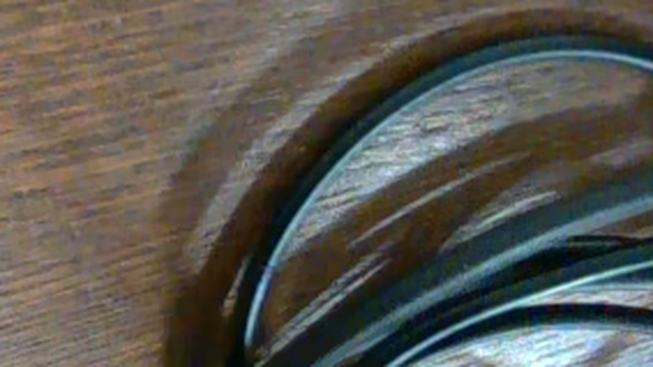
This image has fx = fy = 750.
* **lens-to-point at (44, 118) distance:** 7.4 cm.
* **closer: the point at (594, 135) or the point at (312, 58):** The point at (312, 58).
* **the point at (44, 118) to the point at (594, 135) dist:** 7.0 cm.
